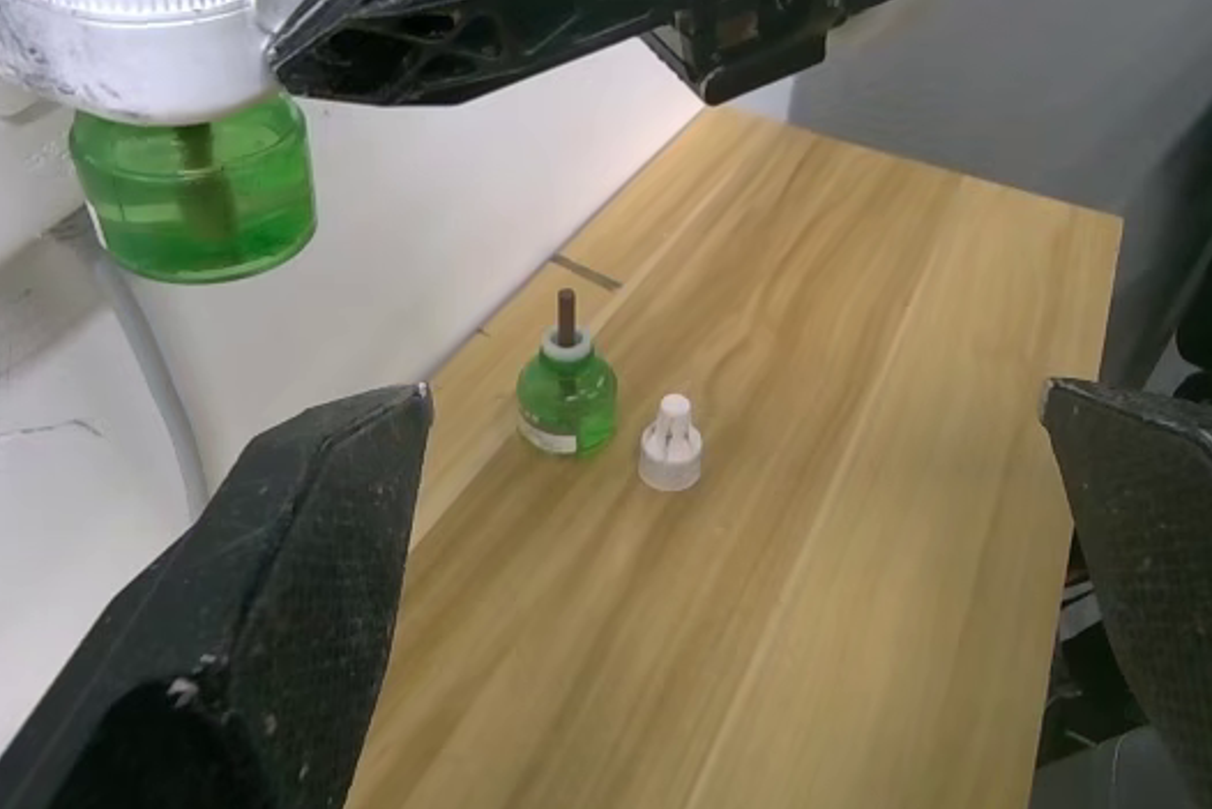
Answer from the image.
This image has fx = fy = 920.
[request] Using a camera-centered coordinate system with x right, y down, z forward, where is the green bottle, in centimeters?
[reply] (-3.9, 1.8, 39.2)
